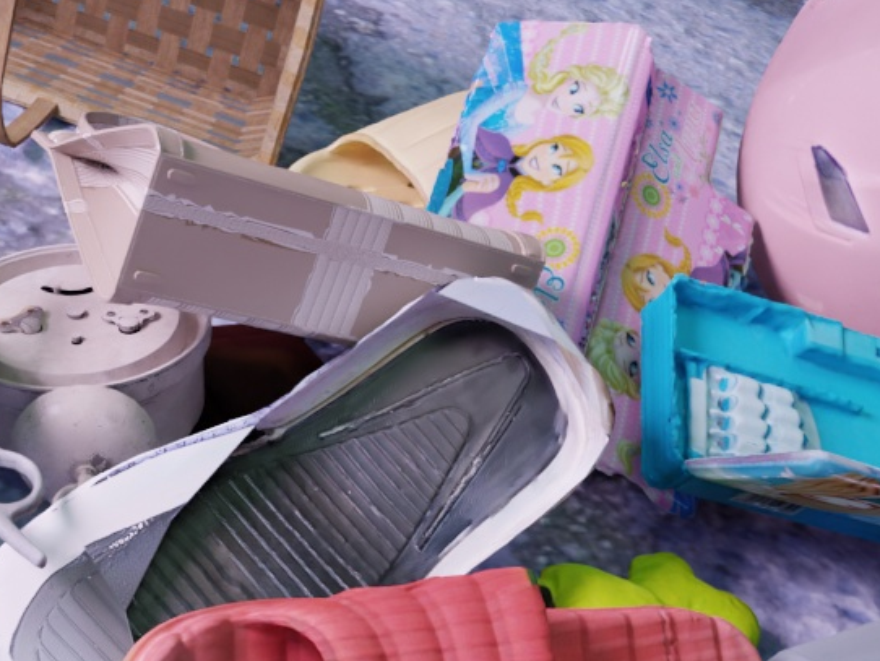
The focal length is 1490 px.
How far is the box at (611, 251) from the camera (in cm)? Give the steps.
Endpoints: (502, 23), (636, 481)
Real span ≈ 21.7 cm
Span in the image = √((636 − 502)² + (481 − 23)²) = 477 px
Depth = focal length × real span / span in the image = 1490 × 21.7 / 477 = 67.8 cm
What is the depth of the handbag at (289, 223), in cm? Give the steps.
Endpoints: (39, 143), (541, 269)
Real span ≈ 21.4 cm
Span in the image = √((541 − 39)² + (269 − 143)²) = 518 px
Depth = focal length × real span / span in the image = 1490 × 21.4 / 518 = 61.6 cm
